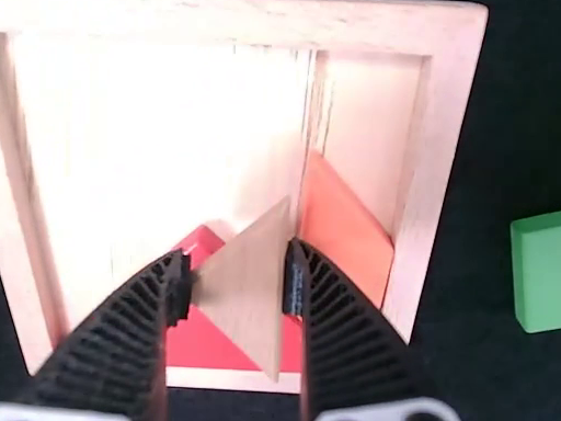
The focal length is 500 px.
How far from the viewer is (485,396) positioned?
18.0 centimetres

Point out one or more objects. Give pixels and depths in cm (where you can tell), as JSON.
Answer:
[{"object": "tray", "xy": [202, 7], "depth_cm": 11.1}, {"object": "pale triangle", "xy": [245, 319]}]

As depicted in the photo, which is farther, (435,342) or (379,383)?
(435,342)

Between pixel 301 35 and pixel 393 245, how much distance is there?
6.4 centimetres

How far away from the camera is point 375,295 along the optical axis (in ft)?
0.496

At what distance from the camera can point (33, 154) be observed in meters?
0.132

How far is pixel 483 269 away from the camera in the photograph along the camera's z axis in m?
0.153

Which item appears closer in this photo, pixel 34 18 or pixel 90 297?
pixel 34 18

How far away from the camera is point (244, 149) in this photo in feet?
0.432

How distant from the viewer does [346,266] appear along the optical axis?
14.5 centimetres

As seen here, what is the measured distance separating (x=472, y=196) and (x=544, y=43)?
4.2 centimetres

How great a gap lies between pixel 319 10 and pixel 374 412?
0.082m

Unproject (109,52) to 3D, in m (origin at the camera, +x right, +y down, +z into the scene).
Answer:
(-0.042, -0.039, 0.119)

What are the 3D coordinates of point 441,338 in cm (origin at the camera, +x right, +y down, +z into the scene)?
(5.2, 4.1, 16.6)

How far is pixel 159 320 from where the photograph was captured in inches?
3.96

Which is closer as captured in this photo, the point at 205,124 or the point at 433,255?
the point at 205,124

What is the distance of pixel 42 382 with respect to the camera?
0.277 ft
